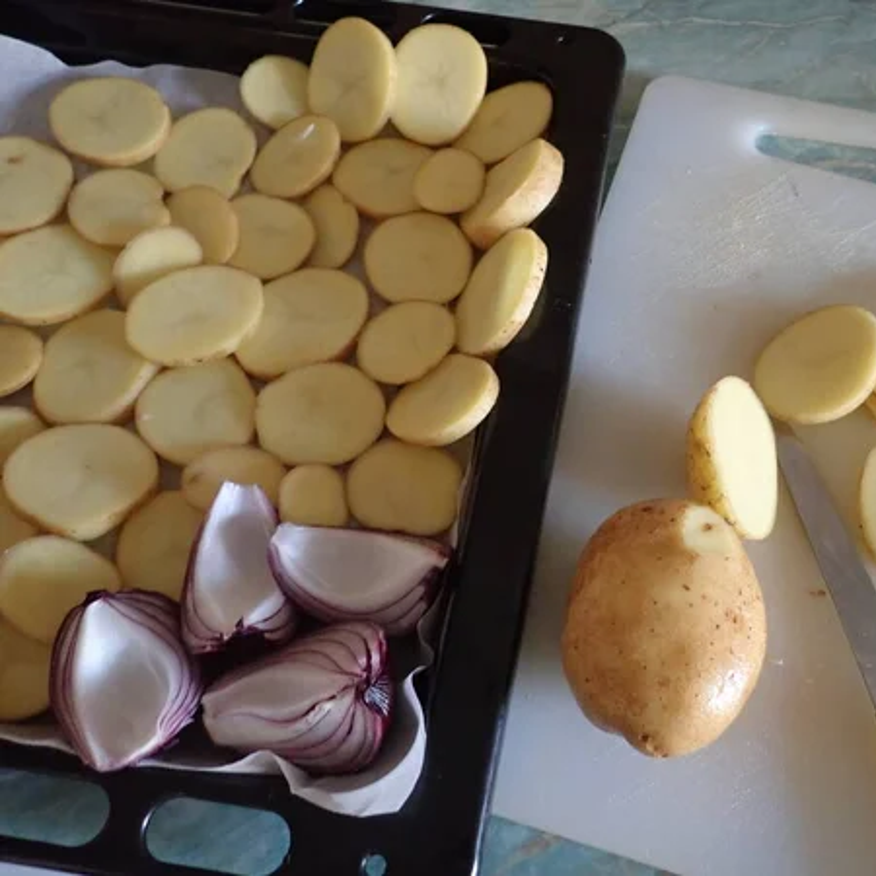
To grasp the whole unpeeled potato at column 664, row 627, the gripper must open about 6.9 centimeters.
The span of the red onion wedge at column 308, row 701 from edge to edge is 4.6 centimeters.
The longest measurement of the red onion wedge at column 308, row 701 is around 6.7 centimeters.
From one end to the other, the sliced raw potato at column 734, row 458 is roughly 6.1 centimeters.
